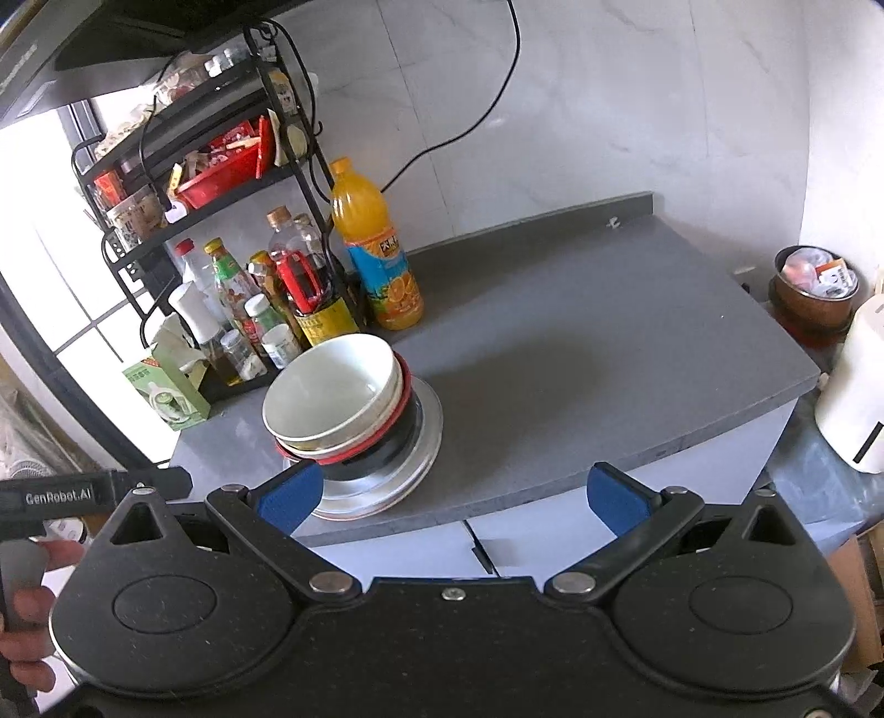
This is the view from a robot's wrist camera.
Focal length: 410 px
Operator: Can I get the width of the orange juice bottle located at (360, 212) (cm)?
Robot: approx. 7.4 cm
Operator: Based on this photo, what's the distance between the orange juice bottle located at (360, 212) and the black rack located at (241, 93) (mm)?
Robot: approx. 333 mm
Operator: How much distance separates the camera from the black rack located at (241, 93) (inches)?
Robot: approx. 19.8 in
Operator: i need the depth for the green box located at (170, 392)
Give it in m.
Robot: approx. 0.599 m
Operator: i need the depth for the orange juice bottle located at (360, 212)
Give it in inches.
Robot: approx. 21.3 in
